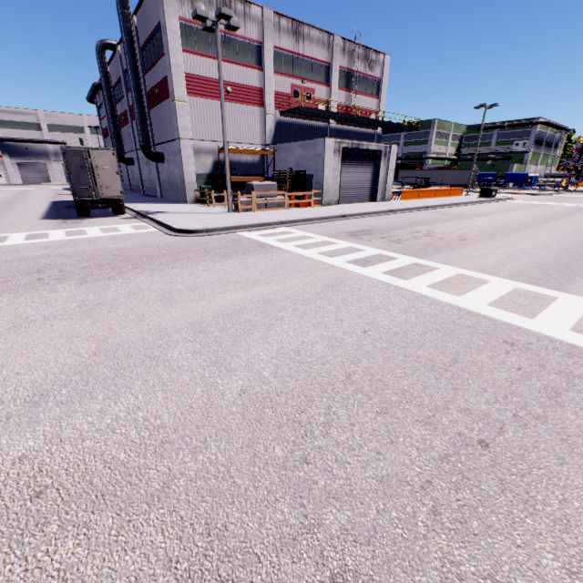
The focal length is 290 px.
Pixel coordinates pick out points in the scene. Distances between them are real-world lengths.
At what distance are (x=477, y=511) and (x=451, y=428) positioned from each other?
2.93 ft

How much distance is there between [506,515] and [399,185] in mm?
78048

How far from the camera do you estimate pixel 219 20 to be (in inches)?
593

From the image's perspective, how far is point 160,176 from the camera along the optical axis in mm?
29500

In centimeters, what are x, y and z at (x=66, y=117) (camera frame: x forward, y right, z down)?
(6625, -5124, -3965)

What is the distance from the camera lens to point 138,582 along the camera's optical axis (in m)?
2.02

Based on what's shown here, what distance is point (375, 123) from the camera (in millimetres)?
30750

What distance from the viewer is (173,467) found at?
2809 mm

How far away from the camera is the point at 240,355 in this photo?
455 centimetres

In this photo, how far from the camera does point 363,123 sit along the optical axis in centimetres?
3186

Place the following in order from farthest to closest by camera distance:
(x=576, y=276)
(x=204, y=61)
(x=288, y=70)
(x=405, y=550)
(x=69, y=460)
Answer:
1. (x=288, y=70)
2. (x=204, y=61)
3. (x=576, y=276)
4. (x=69, y=460)
5. (x=405, y=550)

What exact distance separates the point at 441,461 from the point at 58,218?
904 inches

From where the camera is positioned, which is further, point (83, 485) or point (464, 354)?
point (464, 354)

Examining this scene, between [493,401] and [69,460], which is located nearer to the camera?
[69,460]

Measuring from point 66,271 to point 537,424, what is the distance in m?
10.7

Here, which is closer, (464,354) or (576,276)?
(464,354)

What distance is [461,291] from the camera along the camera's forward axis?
7.16 meters

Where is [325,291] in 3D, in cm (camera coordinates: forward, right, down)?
(710, 83, -1)

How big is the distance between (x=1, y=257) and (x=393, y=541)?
1319 cm

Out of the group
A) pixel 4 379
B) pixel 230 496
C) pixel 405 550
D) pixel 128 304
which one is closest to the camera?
pixel 405 550

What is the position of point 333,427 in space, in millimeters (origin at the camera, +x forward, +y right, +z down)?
(3266, 475, 1526)

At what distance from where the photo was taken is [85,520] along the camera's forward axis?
238 centimetres

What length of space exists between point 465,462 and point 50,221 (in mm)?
21648
